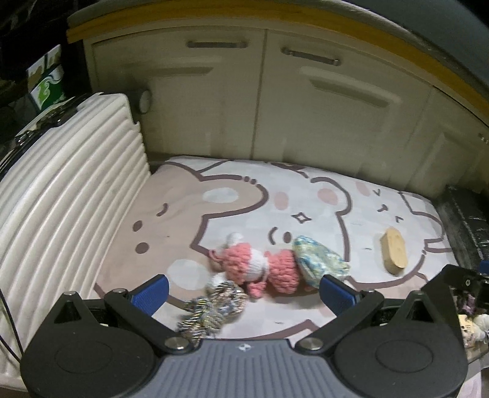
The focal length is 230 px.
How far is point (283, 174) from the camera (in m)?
0.472
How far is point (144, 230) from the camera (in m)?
0.365
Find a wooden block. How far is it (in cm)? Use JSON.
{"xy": [393, 245], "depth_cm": 35.2}
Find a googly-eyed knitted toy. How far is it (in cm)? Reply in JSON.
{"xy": [245, 264], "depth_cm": 28.5}
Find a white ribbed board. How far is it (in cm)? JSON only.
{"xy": [67, 197], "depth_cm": 22.6}
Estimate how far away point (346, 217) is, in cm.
41.6
